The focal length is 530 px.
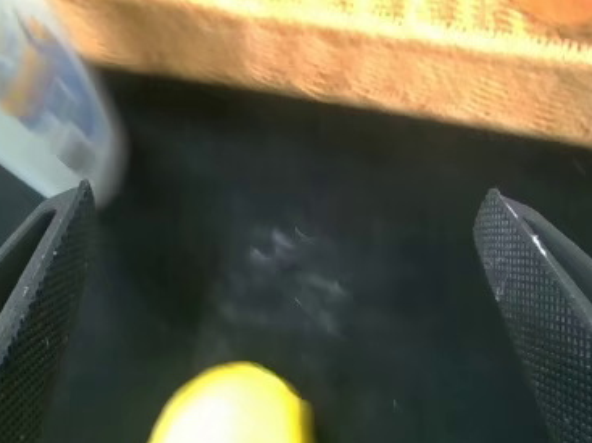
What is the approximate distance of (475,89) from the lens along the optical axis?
24.7 centimetres

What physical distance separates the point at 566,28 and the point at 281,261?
0.19 meters

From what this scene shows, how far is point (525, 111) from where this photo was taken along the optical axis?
259 millimetres

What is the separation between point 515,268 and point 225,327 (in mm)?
158

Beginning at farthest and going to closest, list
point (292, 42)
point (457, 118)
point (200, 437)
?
point (457, 118), point (292, 42), point (200, 437)

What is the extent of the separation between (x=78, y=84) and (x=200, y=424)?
143 mm

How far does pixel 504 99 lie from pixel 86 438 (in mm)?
246

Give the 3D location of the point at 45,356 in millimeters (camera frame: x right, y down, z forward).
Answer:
(-45, 25, 91)

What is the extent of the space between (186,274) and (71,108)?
0.09 metres

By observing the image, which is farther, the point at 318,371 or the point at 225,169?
the point at 225,169

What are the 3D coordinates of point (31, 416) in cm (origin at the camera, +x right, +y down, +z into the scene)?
(-4.5, 3.3, 8.4)

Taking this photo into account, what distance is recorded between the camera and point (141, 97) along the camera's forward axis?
0.888 feet

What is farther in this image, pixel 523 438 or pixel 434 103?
pixel 434 103

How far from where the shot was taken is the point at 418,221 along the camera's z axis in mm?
261

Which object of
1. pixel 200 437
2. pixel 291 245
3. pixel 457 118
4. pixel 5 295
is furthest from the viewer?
pixel 457 118

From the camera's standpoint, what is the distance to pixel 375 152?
0.27m

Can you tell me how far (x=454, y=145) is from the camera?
272mm

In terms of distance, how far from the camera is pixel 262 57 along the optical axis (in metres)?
0.25

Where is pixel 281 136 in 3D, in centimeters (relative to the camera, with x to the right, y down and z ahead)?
(-0.8, -4.4, 26.9)

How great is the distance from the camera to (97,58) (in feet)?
0.90

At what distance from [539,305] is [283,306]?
0.16 meters

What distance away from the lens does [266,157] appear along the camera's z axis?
266 mm

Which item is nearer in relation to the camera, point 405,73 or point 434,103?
point 405,73
